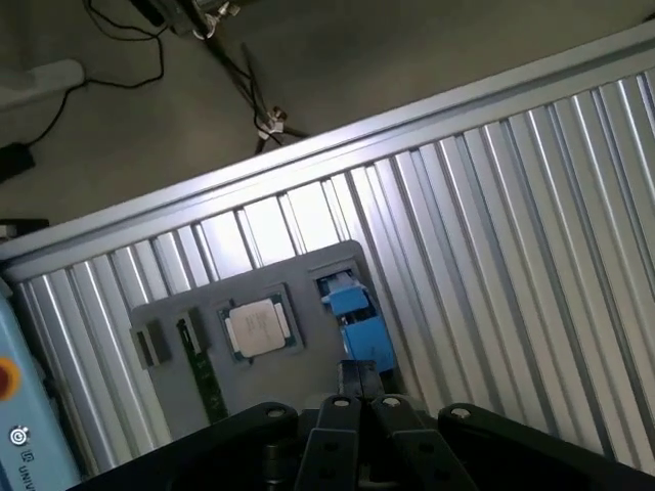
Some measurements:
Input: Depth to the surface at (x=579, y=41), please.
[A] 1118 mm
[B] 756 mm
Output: [A] 1118 mm
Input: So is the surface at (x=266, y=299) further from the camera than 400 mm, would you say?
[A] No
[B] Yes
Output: [A] No
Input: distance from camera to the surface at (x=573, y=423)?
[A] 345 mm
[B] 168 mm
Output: [A] 345 mm
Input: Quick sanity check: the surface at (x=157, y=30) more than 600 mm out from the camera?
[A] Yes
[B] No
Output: [A] Yes
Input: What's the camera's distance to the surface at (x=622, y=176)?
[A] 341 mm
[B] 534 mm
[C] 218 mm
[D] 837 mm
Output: [A] 341 mm
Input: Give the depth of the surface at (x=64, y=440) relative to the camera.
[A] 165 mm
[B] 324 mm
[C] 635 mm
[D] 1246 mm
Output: [B] 324 mm
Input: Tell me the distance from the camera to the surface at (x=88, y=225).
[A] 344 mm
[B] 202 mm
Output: [A] 344 mm
